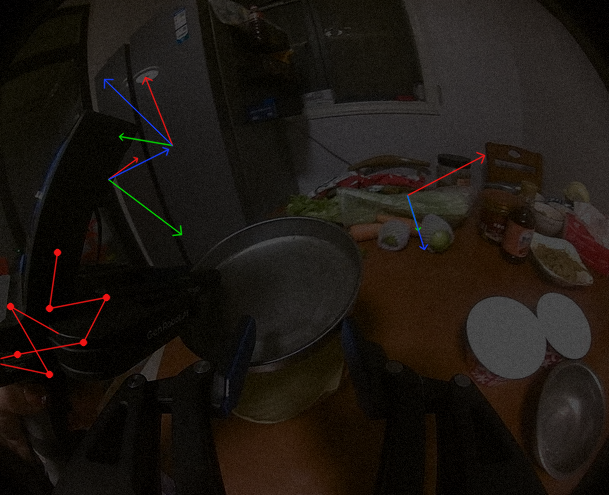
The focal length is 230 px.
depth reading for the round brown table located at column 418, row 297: 306 millimetres
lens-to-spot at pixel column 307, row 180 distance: 1464 millimetres
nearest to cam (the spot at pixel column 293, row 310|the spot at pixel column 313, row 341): The spot at pixel column 313, row 341
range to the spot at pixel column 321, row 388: 191 millimetres
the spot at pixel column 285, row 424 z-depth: 195 millimetres
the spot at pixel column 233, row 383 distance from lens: 74 millimetres
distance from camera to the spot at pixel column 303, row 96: 1145 millimetres
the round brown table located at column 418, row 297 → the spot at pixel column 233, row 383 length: 303 millimetres
